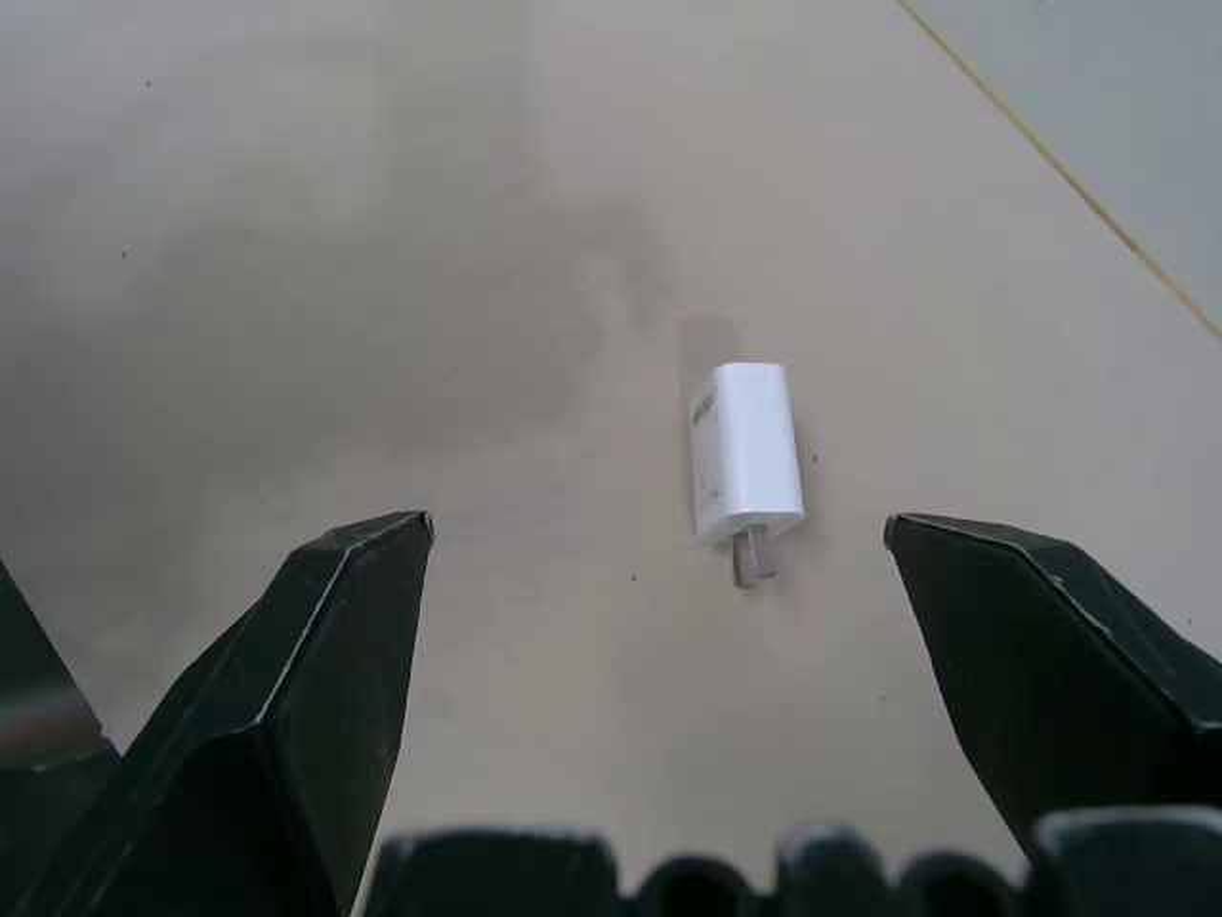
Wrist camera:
Any idea how wide the charger is, in metres? Roughly is fine.
0.03m
How long is the charger at its longest point?
A: 0.07m
B: 0.03m
C: 0.04m
A
